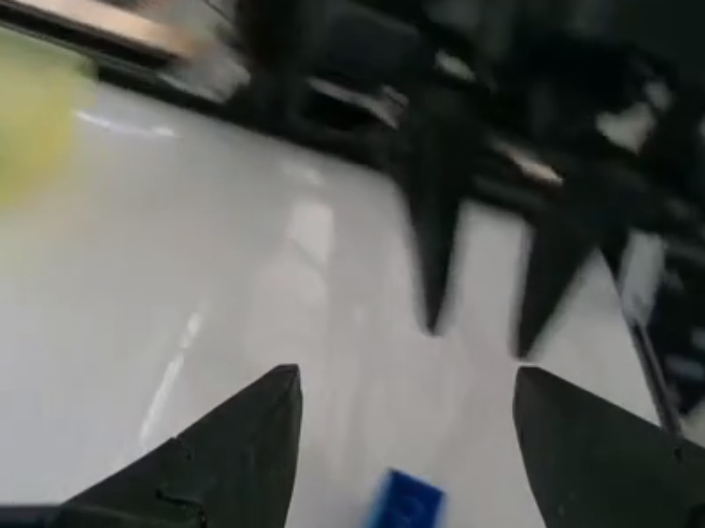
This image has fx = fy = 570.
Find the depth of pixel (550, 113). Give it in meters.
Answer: 0.217 m.
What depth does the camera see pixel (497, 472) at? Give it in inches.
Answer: 12.7 in.
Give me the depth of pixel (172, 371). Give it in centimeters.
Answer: 31.5 cm.
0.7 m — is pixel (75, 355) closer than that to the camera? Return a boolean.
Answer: True
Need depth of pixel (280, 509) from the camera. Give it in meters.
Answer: 0.086 m.
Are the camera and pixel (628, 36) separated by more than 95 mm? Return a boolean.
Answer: True
